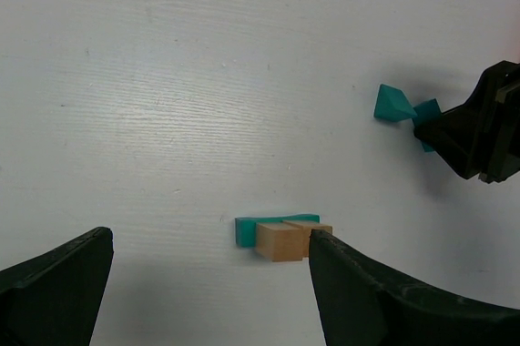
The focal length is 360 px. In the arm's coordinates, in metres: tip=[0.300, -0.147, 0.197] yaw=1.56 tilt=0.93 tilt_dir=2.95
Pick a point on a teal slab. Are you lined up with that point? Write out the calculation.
Teal slab: pixel (245, 225)
Where the gripper would land, going straight down: (171, 218)
Error right in the image: about 0.063 m
Error up in the image: about -0.005 m
Image right, in the arm's axes = (cos(yaw), sin(yaw)) = (cos(1.56), sin(1.56)) = (0.011, 1.000)
Image up, in the arm's axes = (-sin(yaw), cos(yaw)) = (-1.000, 0.011)
Move = error right * image right + error up * image up = 0.063 * (0.011, 1.000) + (-0.005) * (-1.000, 0.011) = (0.006, 0.063) m
Goal = tip + move = (0.300, -0.147) + (0.006, 0.063) = (0.306, -0.084) m
Length of the move = sqrt(0.006^2 + 0.063^2) = 0.063 m
Lined up (within 0.02 m)? 0.063 >= 0.02, so no
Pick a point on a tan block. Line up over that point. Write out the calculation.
Tan block: pixel (280, 240)
Where the gripper would land, going straight down: (171, 218)
Error right in the image: about 0.075 m
Error up in the image: about -0.014 m
Image right, in the arm's axes = (cos(yaw), sin(yaw)) = (cos(1.56), sin(1.56)) = (0.011, 1.000)
Image up, in the arm's axes = (-sin(yaw), cos(yaw)) = (-1.000, 0.011)
Move = error right * image right + error up * image up = 0.075 * (0.011, 1.000) + (-0.014) * (-1.000, 0.011) = (0.015, 0.075) m
Goal = tip + move = (0.300, -0.147) + (0.015, 0.075) = (0.315, -0.072) m
Length of the move = sqrt(0.015^2 + 0.075^2) = 0.076 m
Lined up to begin with (within 0.02 m)? 0.076 >= 0.02, so no
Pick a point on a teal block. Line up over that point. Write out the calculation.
Teal block: pixel (393, 106)
Where the gripper would land, going straight down: (171, 218)
Error right in the image: about 0.205 m
Error up in the image: about 0.106 m
Image right, in the arm's axes = (cos(yaw), sin(yaw)) = (cos(1.56), sin(1.56)) = (0.011, 1.000)
Image up, in the arm's axes = (-sin(yaw), cos(yaw)) = (-1.000, 0.011)
Move = error right * image right + error up * image up = 0.205 * (0.011, 1.000) + 0.106 * (-1.000, 0.011) = (-0.104, 0.206) m
Goal = tip + move = (0.300, -0.147) + (-0.104, 0.206) = (0.196, 0.059) m
Length of the move = sqrt((-0.104)^2 + 0.206^2) = 0.231 m
Lined up to begin with (within 0.02 m)? 0.231 >= 0.02, so no
